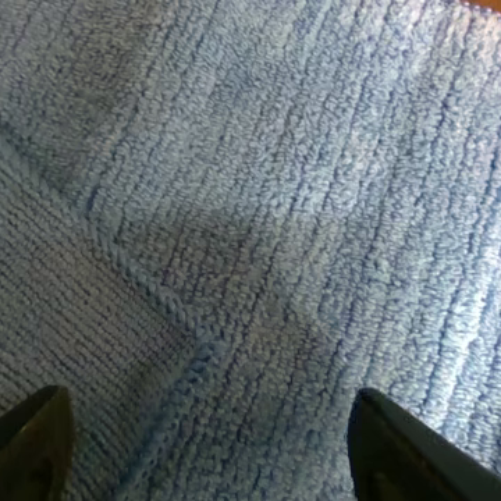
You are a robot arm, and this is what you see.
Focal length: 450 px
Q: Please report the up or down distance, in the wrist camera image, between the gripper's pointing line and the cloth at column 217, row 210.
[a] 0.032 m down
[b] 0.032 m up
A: [b] 0.032 m up
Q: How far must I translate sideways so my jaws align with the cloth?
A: 0.004 m to the right
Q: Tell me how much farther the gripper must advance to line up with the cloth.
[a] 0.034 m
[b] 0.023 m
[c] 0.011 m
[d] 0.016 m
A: [a] 0.034 m
